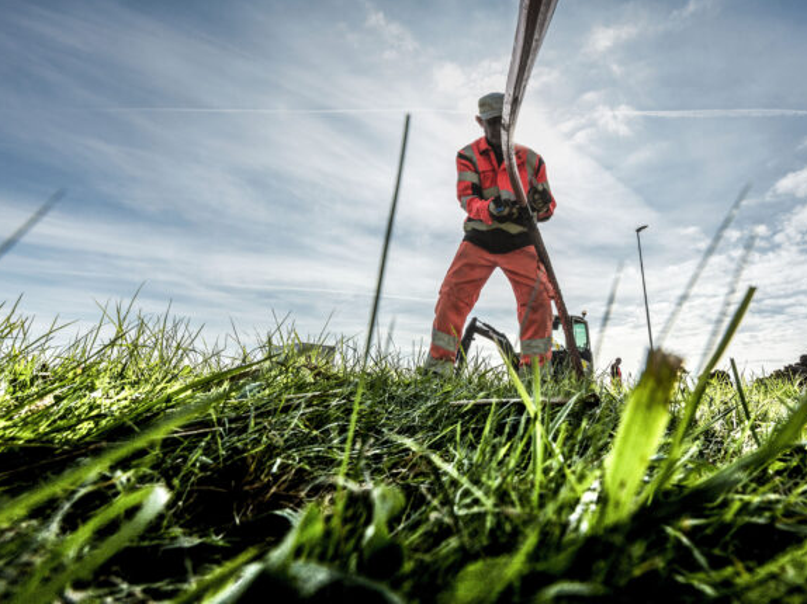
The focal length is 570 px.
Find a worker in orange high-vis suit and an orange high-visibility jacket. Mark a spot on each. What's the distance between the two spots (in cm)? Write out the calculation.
Worker in orange high-vis suit: pixel (494, 245), depth: about 321.2 cm
Orange high-visibility jacket: pixel (492, 186), depth: about 346.4 cm
Gap in the image plane: about 36.1 cm
Depth gap = 346.4 - 321.2 = 25.2 cm
Total distance = sqrt(gap in the image plane^2 + depth gap^2) = sqrt(36.1^2 + 25.2^2) = 44.0 cm
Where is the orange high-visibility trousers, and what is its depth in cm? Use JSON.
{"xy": [470, 290], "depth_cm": 318.0}
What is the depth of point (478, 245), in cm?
322.5
